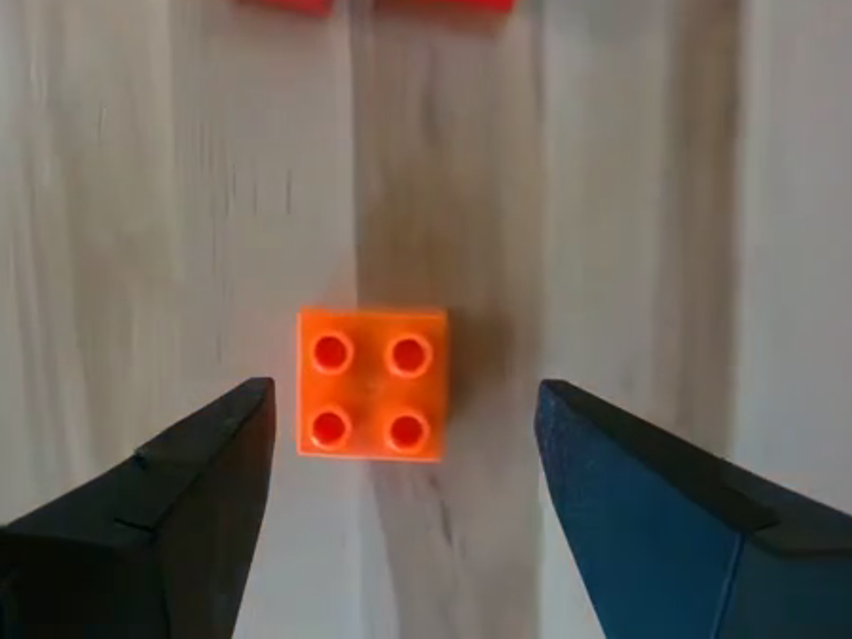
The depth of the orange block is 5 inches.
